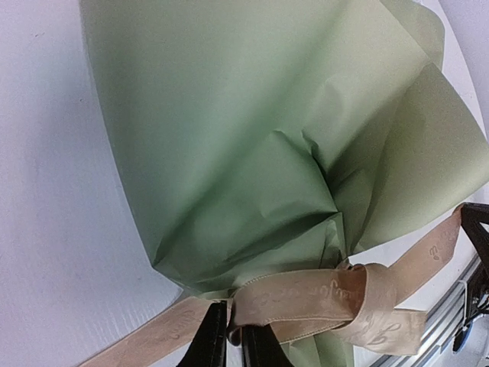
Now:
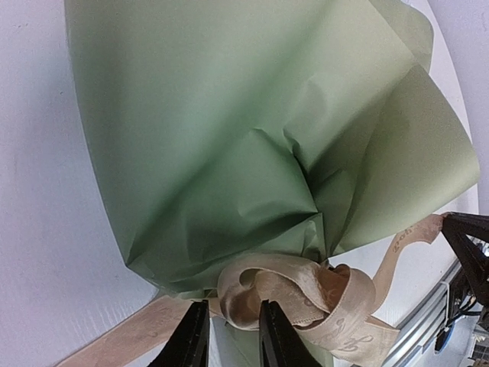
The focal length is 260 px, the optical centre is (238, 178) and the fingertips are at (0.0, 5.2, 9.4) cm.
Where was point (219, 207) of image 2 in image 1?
[242, 209]
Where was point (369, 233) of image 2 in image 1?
[388, 231]
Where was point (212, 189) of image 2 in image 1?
[235, 191]
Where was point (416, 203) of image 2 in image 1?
[433, 200]
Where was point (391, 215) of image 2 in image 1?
[410, 212]
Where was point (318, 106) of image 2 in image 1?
[335, 107]
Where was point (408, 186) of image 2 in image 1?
[426, 183]
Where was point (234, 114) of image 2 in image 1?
[256, 118]
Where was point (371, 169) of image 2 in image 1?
[389, 167]
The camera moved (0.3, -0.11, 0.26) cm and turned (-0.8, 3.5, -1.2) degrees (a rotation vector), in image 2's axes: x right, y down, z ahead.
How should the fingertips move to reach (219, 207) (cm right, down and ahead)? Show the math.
In image 1: (242, 209)
Lens distortion: small
Corrected for the turn = (242, 209) rotated by (0.8, -3.5, 1.2) degrees = (226, 205)
Shift in x = 226 - 219 = 7 px, too small to triangulate
Estimated depth ≈ 11.3 cm
Right of the camera = (x - centre x) * depth / focal length = (219 - 238) * 11.3 / 260 = -0.8 cm
Down from the camera = (y - centre y) * depth / focal length = (207 - 178) * 11.3 / 260 = 1.3 cm
Offset = (right, down, depth) - fingertips = (-0.8, 1.3, 11.3) - (0.0, 5.2, 9.4) = (-0.8, -3.9, 1.9) cm
If I closed now, would that point be between the fingertips? no
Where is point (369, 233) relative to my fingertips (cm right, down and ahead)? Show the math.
In image 1: (388, 231)
Lens distortion: too large to triangulate
Estimated depth ≈ 12.0 cm
Right of the camera ≈ 6.7 cm
Down from the camera ≈ 2.8 cm
Offset = (right, down, depth) - fingertips = (6.7, 2.8, 12.0) - (0.0, 5.2, 9.4) = (6.7, -2.4, 2.6) cm
If I closed now, would that point be between the fingertips? no
